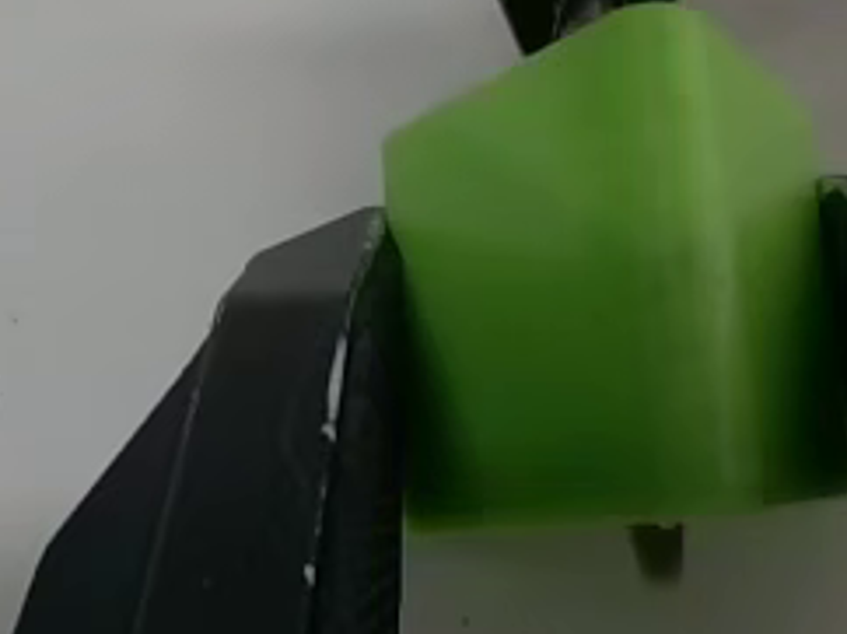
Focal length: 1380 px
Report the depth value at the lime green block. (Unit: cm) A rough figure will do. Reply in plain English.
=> Somewhere near 8 cm.
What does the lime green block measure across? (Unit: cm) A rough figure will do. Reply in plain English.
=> Looks like 3 cm.
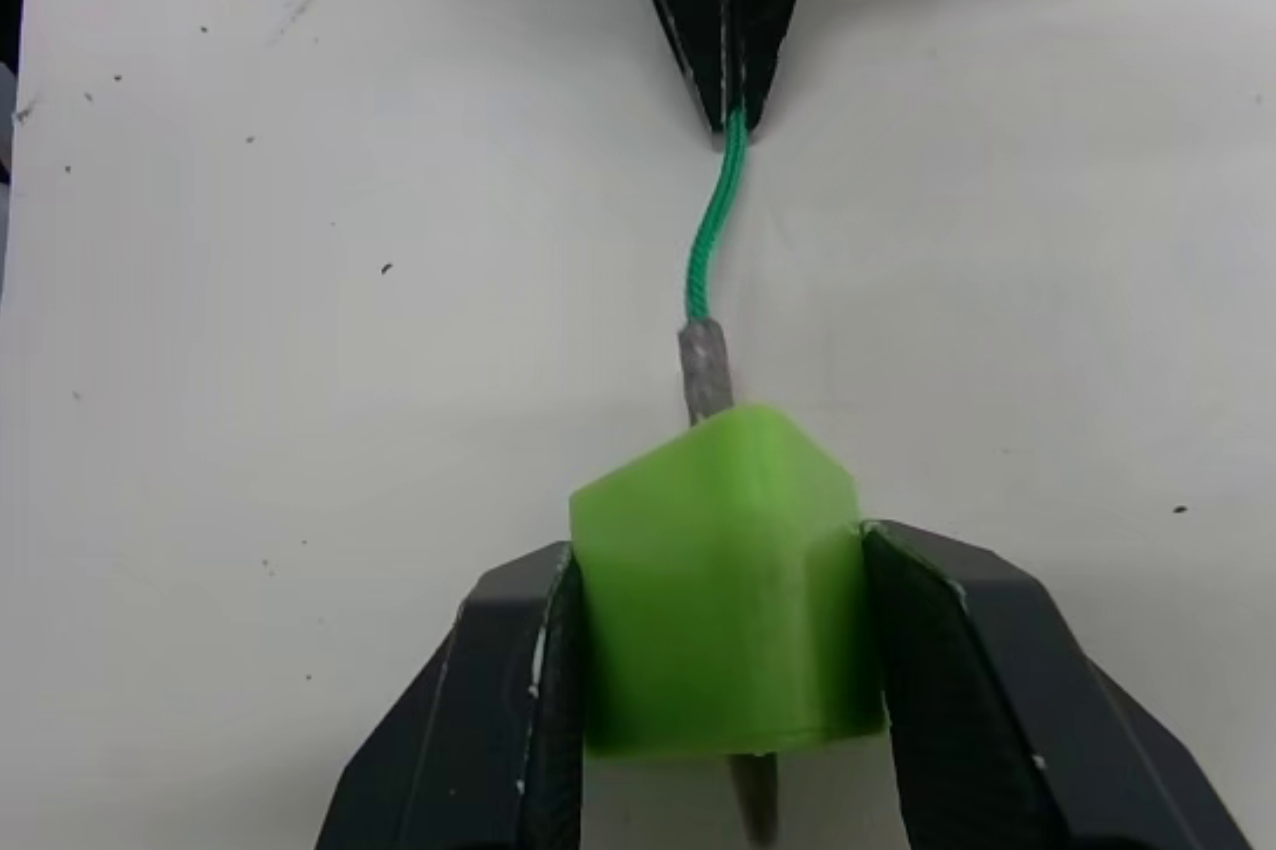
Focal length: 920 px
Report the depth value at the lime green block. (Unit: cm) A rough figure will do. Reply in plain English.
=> Somewhere near 8 cm.
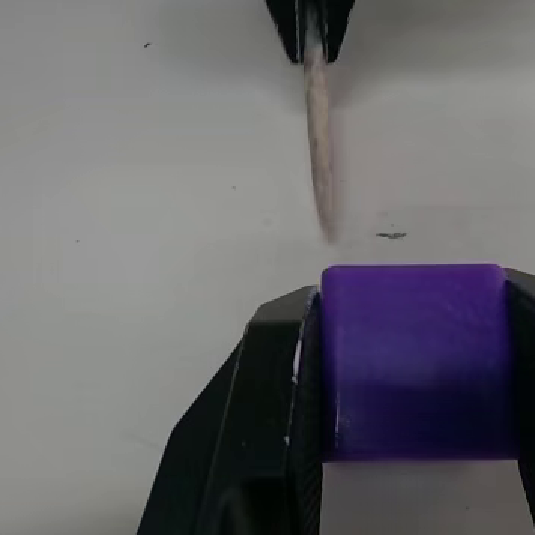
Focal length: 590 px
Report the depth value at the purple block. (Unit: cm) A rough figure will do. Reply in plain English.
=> Somewhere near 8 cm.
